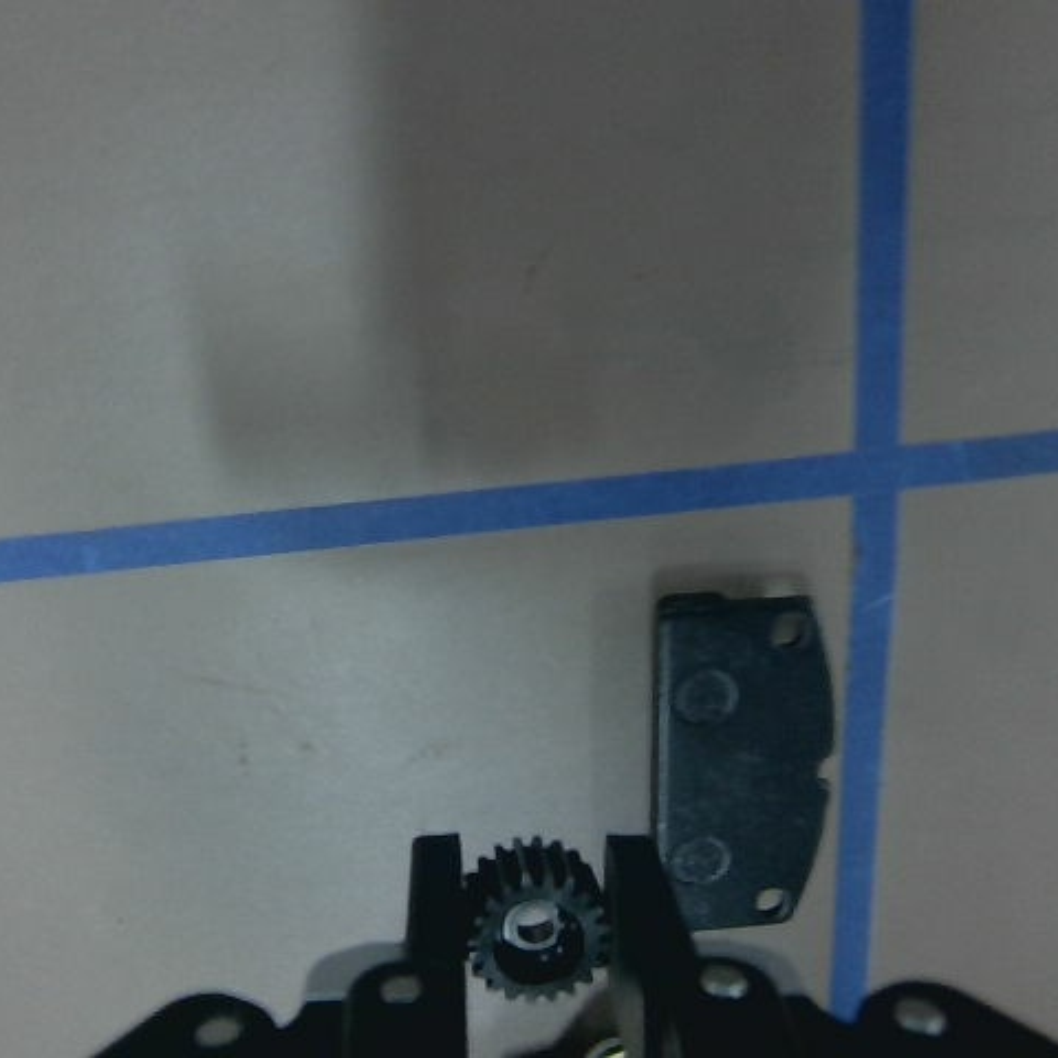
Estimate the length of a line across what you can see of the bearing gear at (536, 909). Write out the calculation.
Physical size: about 2.2 cm
Edges: (532, 840), (542, 997)
Apparent size = sqrt((542 - 532)^2 + (997 - 840)^2) = 157 px
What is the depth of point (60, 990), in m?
0.262
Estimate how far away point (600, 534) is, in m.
0.225
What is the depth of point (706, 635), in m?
0.226
